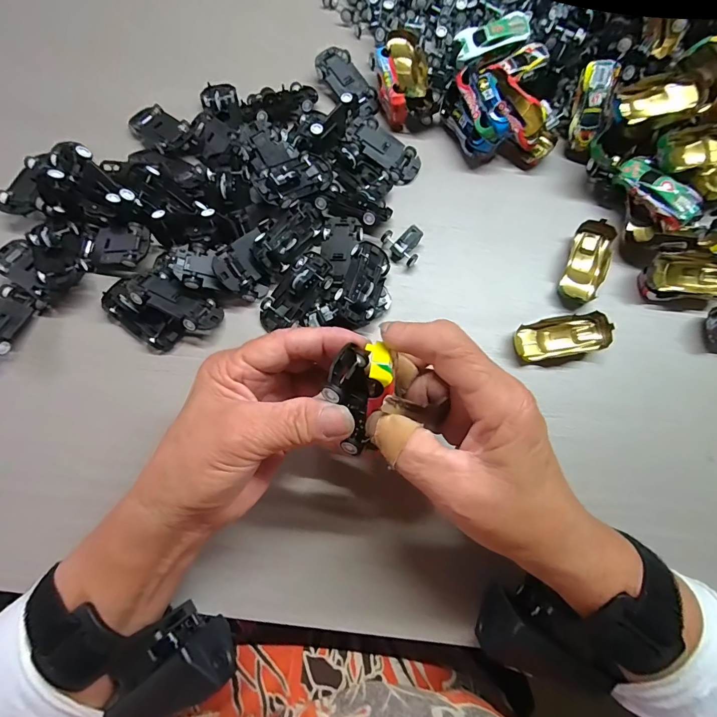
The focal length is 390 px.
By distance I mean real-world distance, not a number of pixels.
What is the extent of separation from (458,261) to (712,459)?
0.755ft

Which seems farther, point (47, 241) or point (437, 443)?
point (47, 241)

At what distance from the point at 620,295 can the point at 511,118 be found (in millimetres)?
163

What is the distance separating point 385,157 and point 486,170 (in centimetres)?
8.7

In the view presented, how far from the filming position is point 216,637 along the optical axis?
213mm

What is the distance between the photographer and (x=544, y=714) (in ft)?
1.613

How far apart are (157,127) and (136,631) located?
34.9 centimetres

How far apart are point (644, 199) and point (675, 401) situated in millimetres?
156

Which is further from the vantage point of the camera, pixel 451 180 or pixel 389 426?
pixel 451 180

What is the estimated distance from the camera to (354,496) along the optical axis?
0.853 feet

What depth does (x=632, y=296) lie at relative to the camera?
30.3cm

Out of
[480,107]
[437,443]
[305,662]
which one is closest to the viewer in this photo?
[437,443]

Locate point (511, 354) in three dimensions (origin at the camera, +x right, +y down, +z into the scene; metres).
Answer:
(0.114, -0.003, 0.289)

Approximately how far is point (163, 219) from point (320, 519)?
0.775 feet

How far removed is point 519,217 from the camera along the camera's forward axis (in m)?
0.312

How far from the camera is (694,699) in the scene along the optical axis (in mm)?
180

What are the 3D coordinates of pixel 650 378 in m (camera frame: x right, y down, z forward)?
(0.217, 0.015, 0.288)

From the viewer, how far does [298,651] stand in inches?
10.43

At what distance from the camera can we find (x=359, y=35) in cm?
35.6

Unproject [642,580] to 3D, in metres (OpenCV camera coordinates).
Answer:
(0.129, 0.101, 0.176)

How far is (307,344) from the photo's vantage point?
7.63 inches

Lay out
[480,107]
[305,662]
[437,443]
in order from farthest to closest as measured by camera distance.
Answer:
[480,107]
[305,662]
[437,443]

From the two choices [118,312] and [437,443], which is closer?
[437,443]
